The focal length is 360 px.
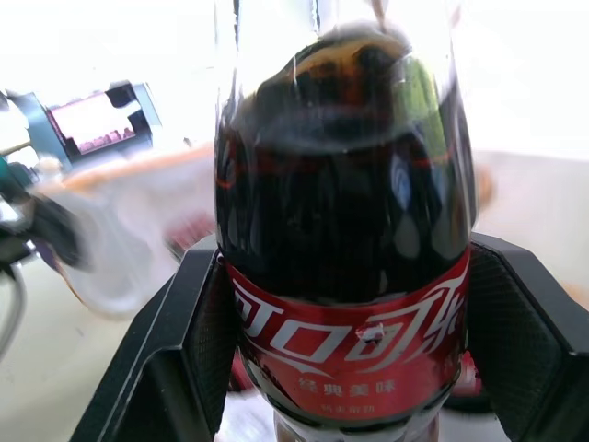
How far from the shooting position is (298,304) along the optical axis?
0.06 metres

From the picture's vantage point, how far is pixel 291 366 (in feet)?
0.21

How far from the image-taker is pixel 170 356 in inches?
2.21

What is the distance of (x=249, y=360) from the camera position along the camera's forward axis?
74 millimetres

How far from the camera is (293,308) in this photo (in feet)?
0.20

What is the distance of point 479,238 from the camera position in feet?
0.26

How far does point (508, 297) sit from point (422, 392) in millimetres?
24

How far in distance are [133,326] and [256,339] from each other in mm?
22

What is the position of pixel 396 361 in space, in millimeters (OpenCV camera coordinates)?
(18, 24, 62)

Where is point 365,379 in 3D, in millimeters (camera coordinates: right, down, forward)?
(13, 28, 62)

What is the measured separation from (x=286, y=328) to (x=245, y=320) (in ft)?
0.03

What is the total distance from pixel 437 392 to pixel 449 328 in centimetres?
1.4

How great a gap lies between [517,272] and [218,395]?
2.37 inches

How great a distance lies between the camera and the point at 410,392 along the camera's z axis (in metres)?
0.07

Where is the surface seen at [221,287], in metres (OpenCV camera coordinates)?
(-0.013, 0.013, 0.071)

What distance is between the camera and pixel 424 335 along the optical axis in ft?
0.20

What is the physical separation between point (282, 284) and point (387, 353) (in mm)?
21

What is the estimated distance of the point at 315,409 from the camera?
6.8 cm
